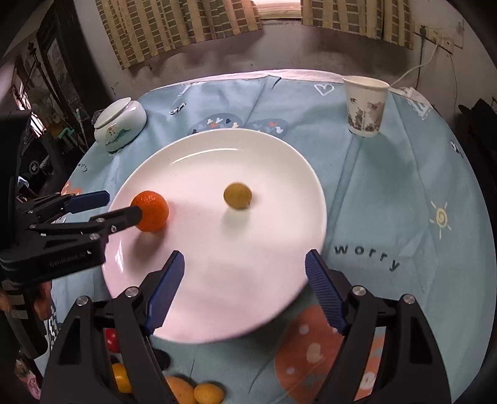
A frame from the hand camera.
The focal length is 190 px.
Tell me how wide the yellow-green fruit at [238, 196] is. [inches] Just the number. 1.2
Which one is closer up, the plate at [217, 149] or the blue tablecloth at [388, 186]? blue tablecloth
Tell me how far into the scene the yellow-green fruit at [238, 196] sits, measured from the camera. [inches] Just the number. 7.4
